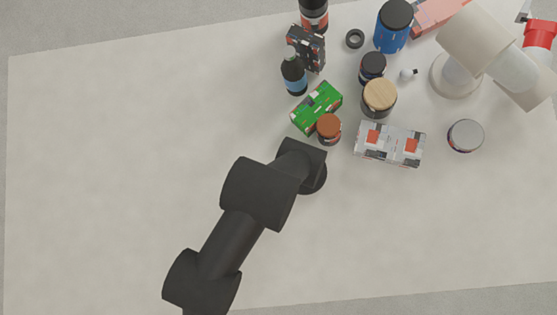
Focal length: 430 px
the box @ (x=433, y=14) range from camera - 1.145 m.
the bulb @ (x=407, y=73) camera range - 1.133 m.
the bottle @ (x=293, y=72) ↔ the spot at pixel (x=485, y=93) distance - 0.517 m.
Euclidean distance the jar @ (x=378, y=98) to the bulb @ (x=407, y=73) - 0.138 m.
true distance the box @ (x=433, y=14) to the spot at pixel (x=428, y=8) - 0.021 m.
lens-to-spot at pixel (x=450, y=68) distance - 1.053 m.
